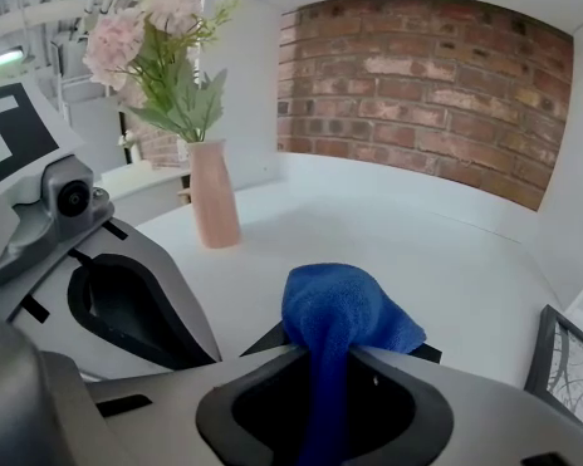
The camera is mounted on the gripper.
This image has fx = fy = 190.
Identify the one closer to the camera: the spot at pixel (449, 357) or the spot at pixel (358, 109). The spot at pixel (449, 357) is closest.
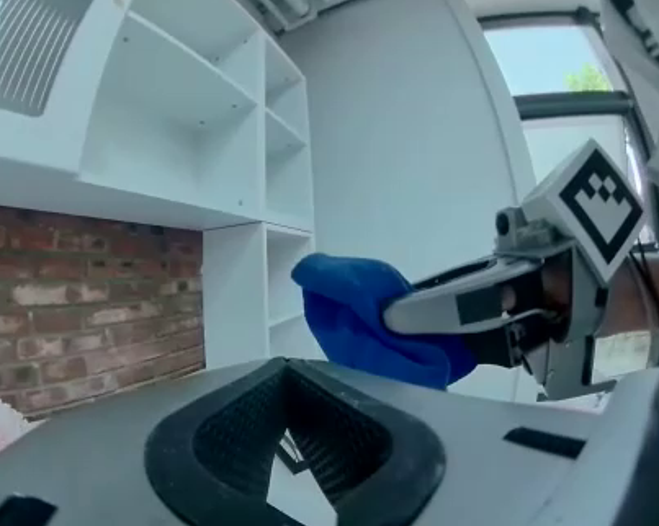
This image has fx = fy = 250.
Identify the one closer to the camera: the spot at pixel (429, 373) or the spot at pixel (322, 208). The spot at pixel (429, 373) is closest.
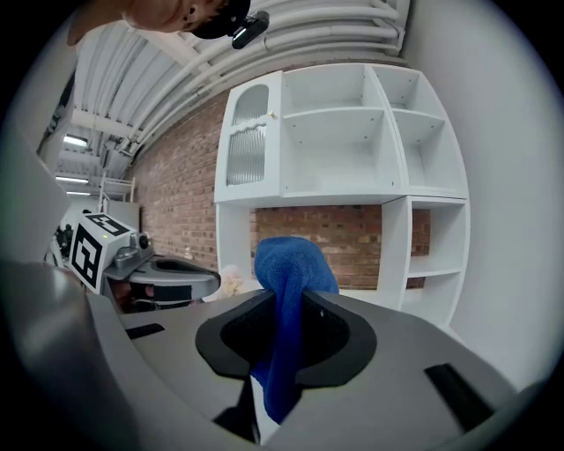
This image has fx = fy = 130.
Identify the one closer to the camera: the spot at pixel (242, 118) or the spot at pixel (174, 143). The spot at pixel (242, 118) is closest.
